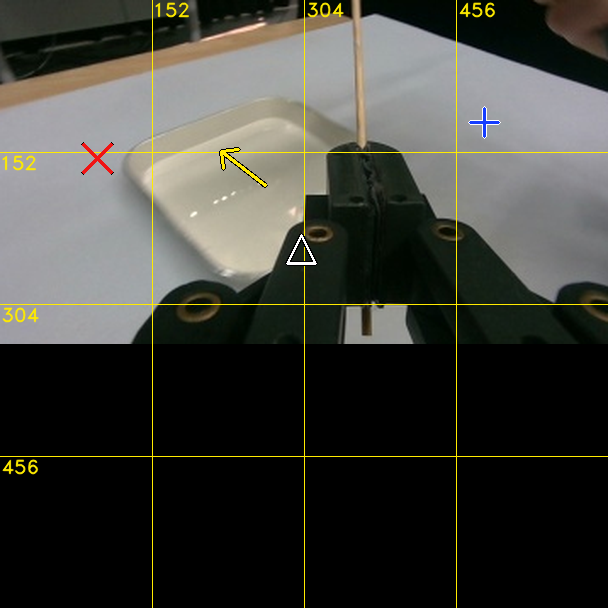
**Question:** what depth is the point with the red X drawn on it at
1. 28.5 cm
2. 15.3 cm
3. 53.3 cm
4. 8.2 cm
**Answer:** 1

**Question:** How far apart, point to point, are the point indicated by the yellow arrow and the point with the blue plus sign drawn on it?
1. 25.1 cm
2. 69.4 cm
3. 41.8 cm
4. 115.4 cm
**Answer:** 1

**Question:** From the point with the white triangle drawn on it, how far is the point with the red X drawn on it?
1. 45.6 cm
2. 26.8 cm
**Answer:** 2

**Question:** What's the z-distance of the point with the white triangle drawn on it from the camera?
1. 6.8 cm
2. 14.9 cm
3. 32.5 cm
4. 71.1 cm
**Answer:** 1

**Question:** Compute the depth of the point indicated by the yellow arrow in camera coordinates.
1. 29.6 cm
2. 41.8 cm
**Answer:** 1

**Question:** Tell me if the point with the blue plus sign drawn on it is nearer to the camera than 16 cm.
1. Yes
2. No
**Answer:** 2

